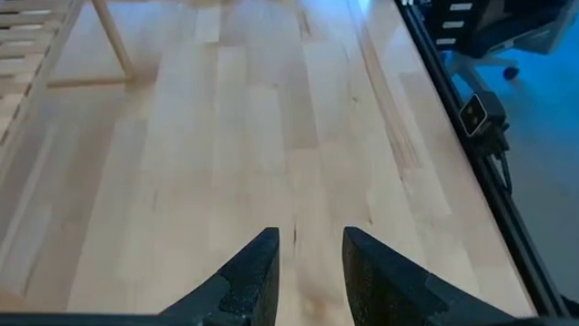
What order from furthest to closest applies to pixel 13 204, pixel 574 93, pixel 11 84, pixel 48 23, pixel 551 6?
pixel 574 93
pixel 551 6
pixel 13 204
pixel 48 23
pixel 11 84

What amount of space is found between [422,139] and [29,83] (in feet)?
1.465

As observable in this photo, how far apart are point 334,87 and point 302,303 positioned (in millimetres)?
327

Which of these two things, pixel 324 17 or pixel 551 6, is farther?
pixel 551 6

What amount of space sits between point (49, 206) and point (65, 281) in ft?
0.345

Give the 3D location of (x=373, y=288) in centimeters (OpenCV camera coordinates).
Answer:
(1.8, 2.8, 7.9)

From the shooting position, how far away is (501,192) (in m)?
0.435

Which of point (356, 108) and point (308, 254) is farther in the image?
point (356, 108)

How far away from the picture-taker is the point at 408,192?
43.8 cm

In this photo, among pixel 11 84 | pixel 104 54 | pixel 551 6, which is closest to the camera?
pixel 11 84

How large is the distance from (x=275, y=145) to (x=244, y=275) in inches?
16.18

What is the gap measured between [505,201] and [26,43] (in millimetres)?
539

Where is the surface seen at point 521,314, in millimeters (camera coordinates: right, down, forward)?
(229, 150, 353)

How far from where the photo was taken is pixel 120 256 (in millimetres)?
383

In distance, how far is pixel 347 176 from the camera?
45.0cm

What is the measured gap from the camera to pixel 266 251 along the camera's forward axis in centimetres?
8.5

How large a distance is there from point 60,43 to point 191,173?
19.6cm

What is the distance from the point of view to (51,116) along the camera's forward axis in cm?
50.8

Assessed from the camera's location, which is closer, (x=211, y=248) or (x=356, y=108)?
(x=211, y=248)

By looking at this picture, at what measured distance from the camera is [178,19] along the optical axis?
66.0 cm

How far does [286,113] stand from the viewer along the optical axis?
0.516 metres

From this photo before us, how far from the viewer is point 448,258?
387 millimetres

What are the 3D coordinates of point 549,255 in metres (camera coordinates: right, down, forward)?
(0.970, 0.347, 1.352)
